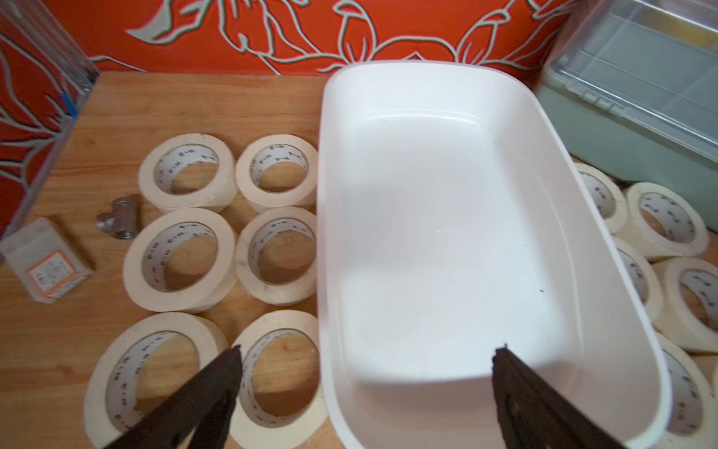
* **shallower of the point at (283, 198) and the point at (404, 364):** The point at (404, 364)
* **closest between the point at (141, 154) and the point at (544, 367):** The point at (544, 367)
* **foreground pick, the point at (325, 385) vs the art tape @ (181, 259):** The point at (325, 385)
